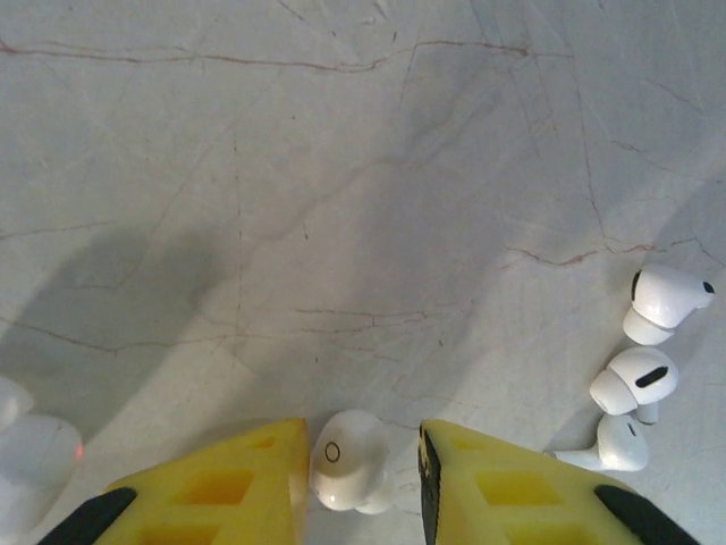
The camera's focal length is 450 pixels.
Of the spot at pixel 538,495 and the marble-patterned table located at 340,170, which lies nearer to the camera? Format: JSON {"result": "spot at pixel 538,495"}
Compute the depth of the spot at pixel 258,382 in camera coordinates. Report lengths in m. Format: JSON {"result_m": 0.094}
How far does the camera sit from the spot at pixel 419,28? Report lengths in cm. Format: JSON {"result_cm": 8.9}
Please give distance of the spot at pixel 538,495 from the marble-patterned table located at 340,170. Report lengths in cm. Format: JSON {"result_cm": 6.7}
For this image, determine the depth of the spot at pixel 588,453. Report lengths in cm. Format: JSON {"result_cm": 13.3}
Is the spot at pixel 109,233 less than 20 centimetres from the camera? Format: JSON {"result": true}
